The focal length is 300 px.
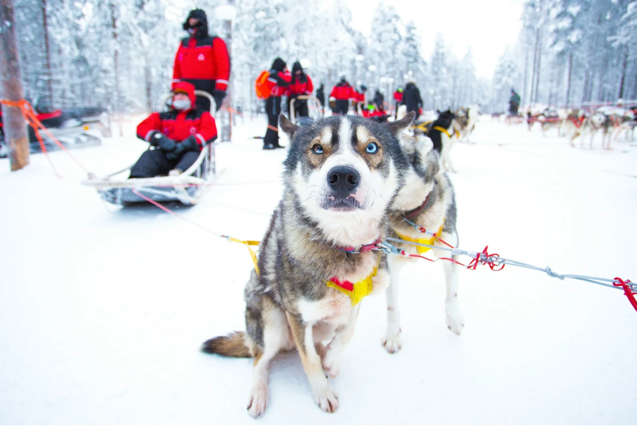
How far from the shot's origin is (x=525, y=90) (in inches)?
1146

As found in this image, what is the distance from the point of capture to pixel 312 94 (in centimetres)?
884

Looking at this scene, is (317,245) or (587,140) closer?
(317,245)

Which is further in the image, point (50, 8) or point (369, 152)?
point (50, 8)

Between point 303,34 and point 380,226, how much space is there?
72.7 feet

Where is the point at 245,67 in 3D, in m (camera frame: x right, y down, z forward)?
(-5.52, -11.11, 22.75)

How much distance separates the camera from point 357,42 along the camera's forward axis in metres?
29.4

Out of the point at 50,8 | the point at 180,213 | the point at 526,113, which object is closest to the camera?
the point at 180,213

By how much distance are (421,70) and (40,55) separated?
2997 cm

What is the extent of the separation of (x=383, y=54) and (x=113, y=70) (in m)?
22.0

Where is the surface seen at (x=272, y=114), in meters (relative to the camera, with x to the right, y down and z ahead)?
(-1.20, -2.59, 7.79)

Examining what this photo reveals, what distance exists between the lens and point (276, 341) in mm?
1399

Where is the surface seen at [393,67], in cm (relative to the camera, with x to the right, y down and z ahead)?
(714, -1399, 2864)

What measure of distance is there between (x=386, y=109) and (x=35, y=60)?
19326 millimetres

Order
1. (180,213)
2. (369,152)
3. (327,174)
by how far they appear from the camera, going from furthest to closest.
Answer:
(180,213) > (369,152) > (327,174)

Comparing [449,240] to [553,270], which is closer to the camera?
[449,240]

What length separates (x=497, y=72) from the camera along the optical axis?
4016 cm

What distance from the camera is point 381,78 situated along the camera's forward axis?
2775cm

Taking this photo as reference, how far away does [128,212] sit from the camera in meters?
3.50

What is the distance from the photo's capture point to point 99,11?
14.6 meters

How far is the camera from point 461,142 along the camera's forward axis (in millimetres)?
9492

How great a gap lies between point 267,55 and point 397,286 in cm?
2168

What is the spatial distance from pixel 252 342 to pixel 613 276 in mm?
2632
